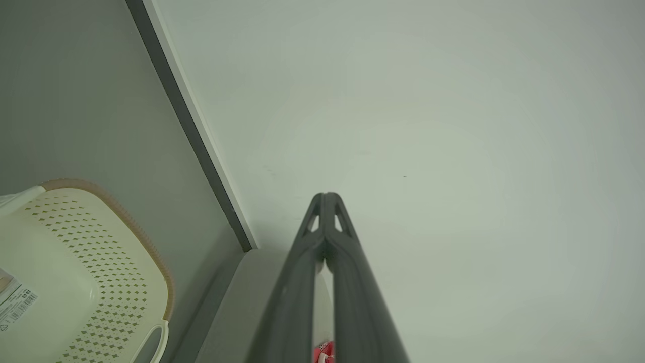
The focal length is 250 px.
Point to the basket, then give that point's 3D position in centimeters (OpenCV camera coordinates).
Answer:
(75, 272), at (-44.3, 13.8, 39.9)

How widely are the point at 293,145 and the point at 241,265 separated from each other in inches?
16.51

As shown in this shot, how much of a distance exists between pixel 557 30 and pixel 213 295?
1069 mm

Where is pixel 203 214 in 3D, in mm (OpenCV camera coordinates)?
(-387, 66, 758)

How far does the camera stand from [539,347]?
3.155ft

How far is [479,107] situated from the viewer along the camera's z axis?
1.899ft

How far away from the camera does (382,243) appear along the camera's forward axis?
2.769 feet

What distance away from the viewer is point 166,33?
1.765 ft

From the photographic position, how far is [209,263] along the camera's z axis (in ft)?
2.514

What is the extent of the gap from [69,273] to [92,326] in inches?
4.30

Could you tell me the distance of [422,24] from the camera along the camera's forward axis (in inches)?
19.68

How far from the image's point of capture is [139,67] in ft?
1.844

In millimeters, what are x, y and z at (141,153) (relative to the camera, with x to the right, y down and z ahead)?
(-441, -96, 562)

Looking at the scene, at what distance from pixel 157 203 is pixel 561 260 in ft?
3.970

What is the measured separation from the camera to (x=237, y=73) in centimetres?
57.8

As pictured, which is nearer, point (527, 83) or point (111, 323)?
point (111, 323)

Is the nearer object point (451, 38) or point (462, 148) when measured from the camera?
point (451, 38)

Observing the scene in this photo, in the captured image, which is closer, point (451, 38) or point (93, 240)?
point (93, 240)
